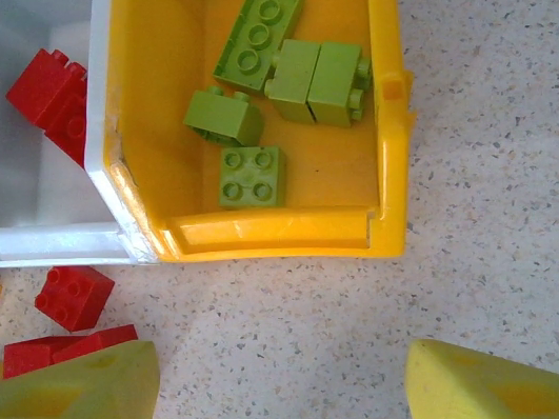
Prompt: As seen in the photo, which lies farther from the camera: the point at (x=152, y=223) or the point at (x=153, y=266)?
Response: the point at (x=153, y=266)

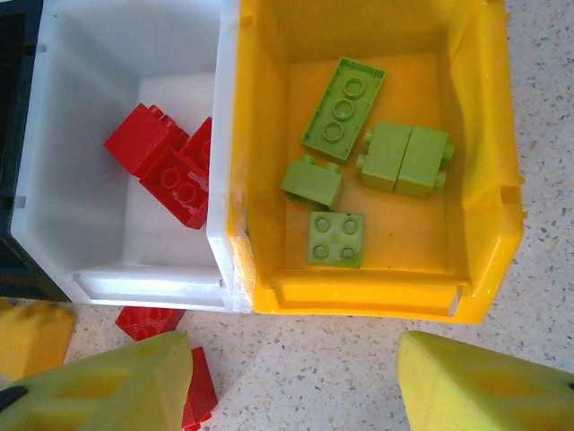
Prompt: As seen in the photo, which lies farther from the camera: the point at (x=52, y=305) or the point at (x=260, y=273)?
Response: the point at (x=52, y=305)

